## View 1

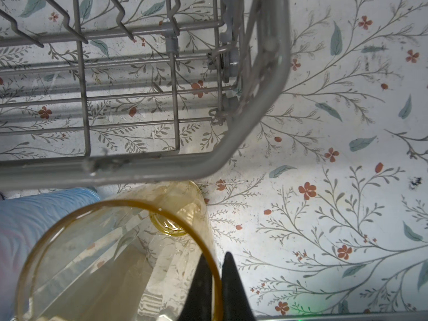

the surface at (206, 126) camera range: 21.3 centimeters
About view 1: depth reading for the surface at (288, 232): 21.4 centimeters
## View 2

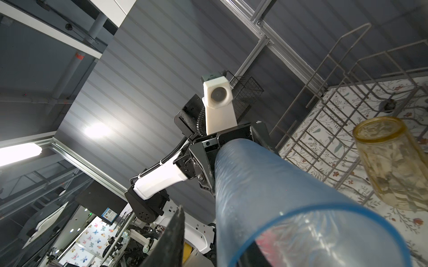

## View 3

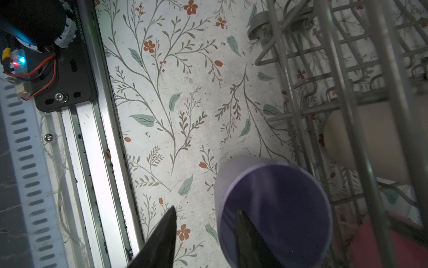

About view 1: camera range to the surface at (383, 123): 20.3 centimeters
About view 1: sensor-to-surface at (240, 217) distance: 21.6 centimeters
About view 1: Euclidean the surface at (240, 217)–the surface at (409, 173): 19.4 centimeters
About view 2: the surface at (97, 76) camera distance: 70.5 centimeters
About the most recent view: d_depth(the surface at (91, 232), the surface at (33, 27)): 3.7 centimeters
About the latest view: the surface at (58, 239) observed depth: 18.9 centimeters
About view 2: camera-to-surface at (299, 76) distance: 75.0 centimeters
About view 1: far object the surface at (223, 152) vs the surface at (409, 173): the surface at (409, 173)
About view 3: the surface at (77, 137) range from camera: 20.1 centimeters
